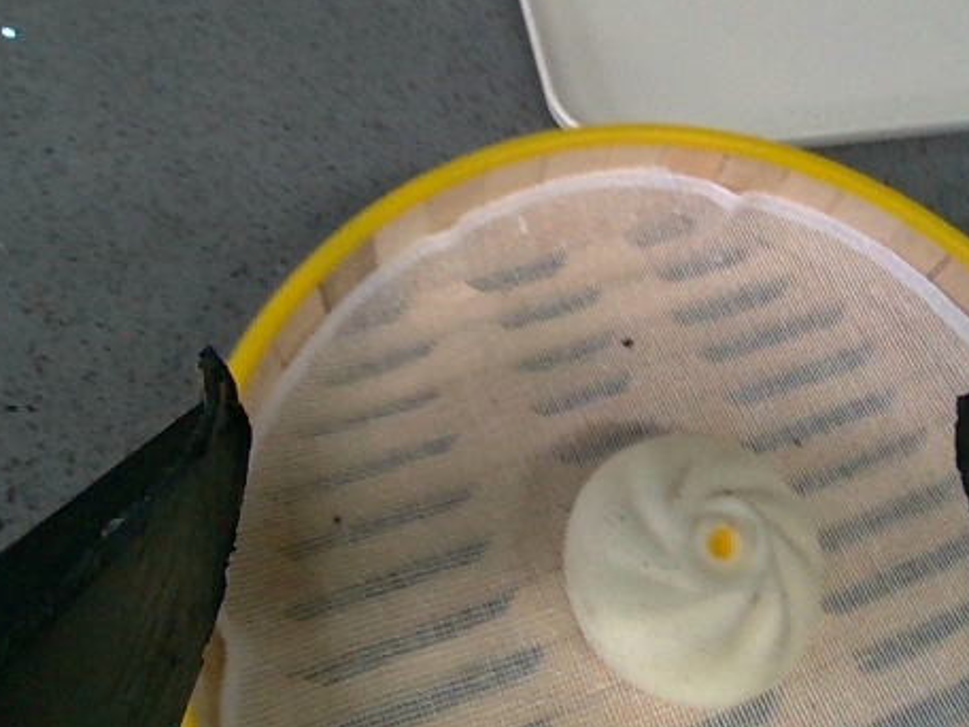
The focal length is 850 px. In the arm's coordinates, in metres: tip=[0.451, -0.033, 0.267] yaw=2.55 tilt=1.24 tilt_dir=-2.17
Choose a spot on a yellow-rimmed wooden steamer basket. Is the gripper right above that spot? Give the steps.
Yellow-rimmed wooden steamer basket: at (568, 294)
Where the gripper would land: (533, 677)
Error right in the image: about 0.009 m
Error up in the image: about 0.098 m
Image right, in the arm's axes = (cos(yaw), sin(yaw)) = (cos(2.55), sin(2.55)) = (-0.830, 0.558)
Image up, in the arm's axes = (-sin(yaw), cos(yaw)) = (-0.558, -0.830)
Move = error right * image right + error up * image up = 0.009 * (-0.830, 0.558) + 0.098 * (-0.558, -0.830) = (-0.062, -0.076) m
Goal = tip + move = (0.451, -0.033) + (-0.062, -0.076) = (0.389, -0.109) m
Distance to move = sqrt((-0.062)^2 + (-0.076)^2) = 0.098 m
Lined up (within 0.02 m)? 0.098 >= 0.02, so no
